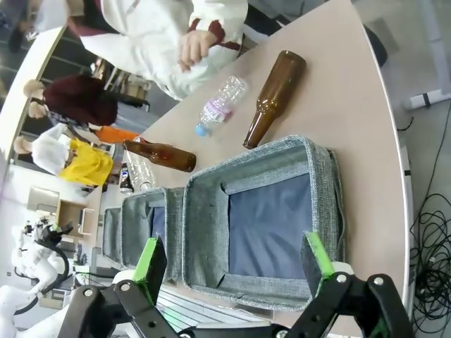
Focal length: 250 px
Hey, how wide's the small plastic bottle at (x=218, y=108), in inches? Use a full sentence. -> The real-world width of the small plastic bottle at (x=218, y=108) is close to 2.1 inches.
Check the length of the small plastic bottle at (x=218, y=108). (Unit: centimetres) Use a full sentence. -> Based on the photo, the length of the small plastic bottle at (x=218, y=108) is estimated at 17.4 centimetres.
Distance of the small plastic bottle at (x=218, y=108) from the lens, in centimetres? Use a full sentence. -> The range from the camera to the small plastic bottle at (x=218, y=108) is 56.3 centimetres.
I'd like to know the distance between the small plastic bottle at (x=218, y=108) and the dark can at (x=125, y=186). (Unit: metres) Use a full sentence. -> distance from the small plastic bottle at (x=218, y=108) to the dark can at (x=125, y=186) is roughly 0.622 metres
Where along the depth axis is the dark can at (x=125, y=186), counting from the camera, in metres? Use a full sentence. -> The distance between the lens and the dark can at (x=125, y=186) is 0.999 metres.
